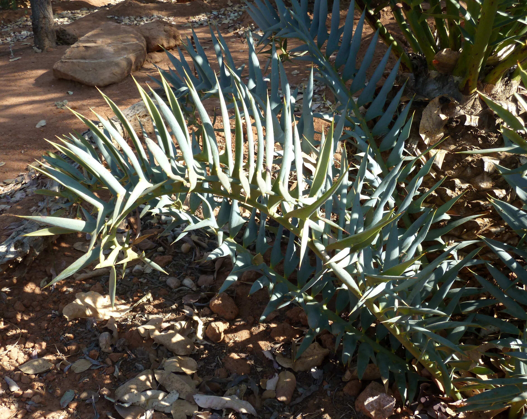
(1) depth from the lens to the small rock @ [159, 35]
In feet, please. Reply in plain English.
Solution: The distance from the camera to the small rock @ [159, 35] is 11.1 ft.
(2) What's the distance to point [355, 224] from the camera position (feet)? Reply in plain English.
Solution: Measured from the camera, point [355, 224] is 4.2 ft away.
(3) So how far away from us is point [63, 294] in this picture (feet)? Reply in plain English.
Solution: Measured from the camera, point [63, 294] is 5.5 ft away.
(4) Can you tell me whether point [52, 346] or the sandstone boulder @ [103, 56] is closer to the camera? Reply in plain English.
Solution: Of point [52, 346] and the sandstone boulder @ [103, 56], the one in front from the camera's view is point [52, 346].
